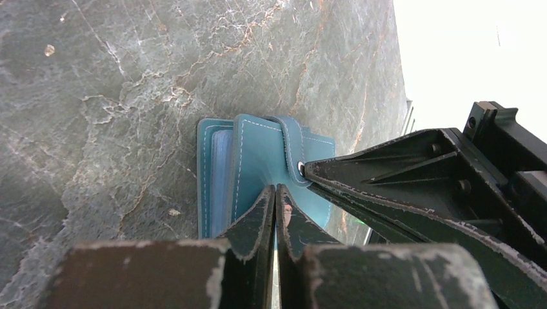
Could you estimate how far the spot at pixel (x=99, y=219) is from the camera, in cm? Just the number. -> 10.1
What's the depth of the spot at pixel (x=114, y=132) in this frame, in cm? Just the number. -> 10.4
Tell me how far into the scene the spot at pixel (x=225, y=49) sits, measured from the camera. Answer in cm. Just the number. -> 14.9
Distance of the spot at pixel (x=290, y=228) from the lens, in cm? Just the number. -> 8.6
